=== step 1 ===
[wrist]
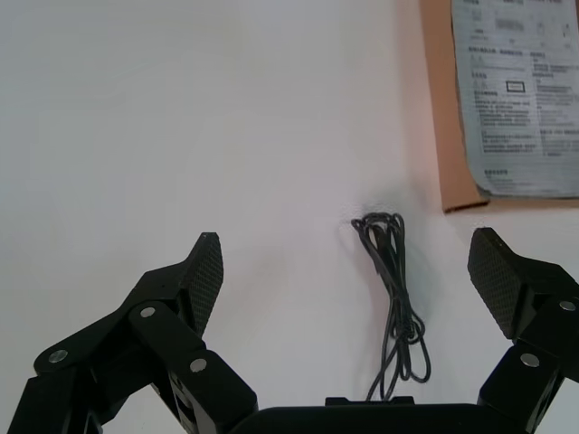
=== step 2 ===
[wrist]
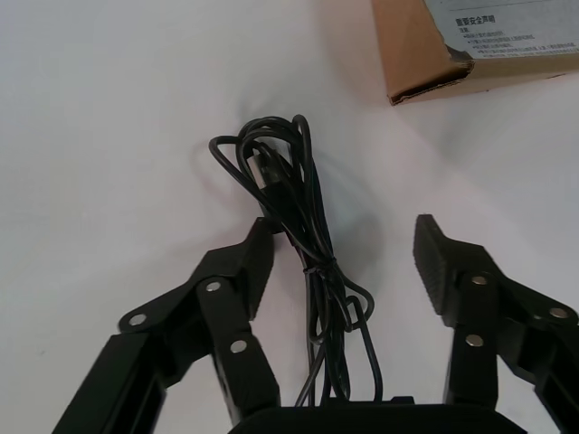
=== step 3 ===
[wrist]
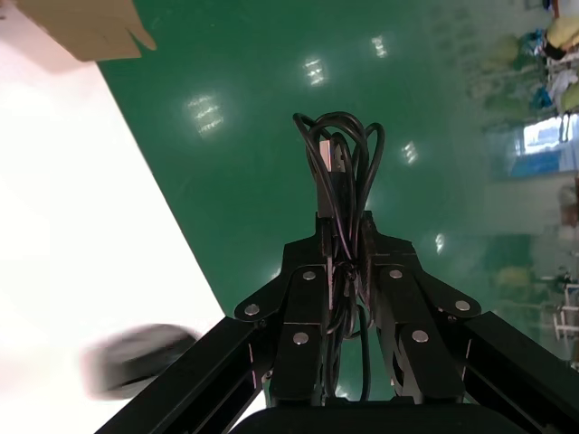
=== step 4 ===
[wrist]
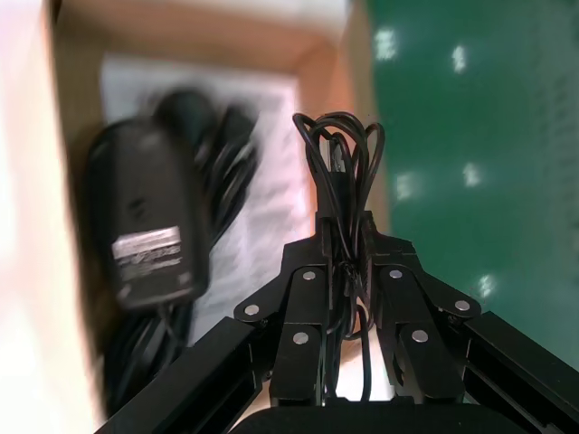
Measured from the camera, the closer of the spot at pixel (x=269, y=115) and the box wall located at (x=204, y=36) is the box wall located at (x=204, y=36).
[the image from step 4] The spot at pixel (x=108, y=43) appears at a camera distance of 232 mm.
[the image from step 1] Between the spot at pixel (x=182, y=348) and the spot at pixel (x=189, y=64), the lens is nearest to the spot at pixel (x=182, y=348).
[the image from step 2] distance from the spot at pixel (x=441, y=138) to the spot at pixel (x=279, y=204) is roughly 94 mm
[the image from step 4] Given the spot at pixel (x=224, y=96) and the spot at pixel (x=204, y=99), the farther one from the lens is the spot at pixel (x=224, y=96).
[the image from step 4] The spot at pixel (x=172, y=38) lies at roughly 243 mm from the camera.
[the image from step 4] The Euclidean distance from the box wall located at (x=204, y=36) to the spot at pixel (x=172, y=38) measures 20 mm.
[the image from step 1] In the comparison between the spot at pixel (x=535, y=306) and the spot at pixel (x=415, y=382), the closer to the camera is the spot at pixel (x=535, y=306).
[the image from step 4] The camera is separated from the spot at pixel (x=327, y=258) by 124 mm.
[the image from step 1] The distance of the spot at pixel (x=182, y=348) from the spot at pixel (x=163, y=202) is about 186 mm.
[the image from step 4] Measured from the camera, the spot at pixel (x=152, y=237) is 199 mm away.
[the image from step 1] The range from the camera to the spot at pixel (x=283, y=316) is 270 mm.
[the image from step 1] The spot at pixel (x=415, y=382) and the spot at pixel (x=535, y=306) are 210 mm apart.
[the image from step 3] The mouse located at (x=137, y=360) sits 400 mm from the camera.
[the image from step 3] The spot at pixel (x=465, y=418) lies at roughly 63 mm from the camera.
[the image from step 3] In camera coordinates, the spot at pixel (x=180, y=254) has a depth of 443 mm.
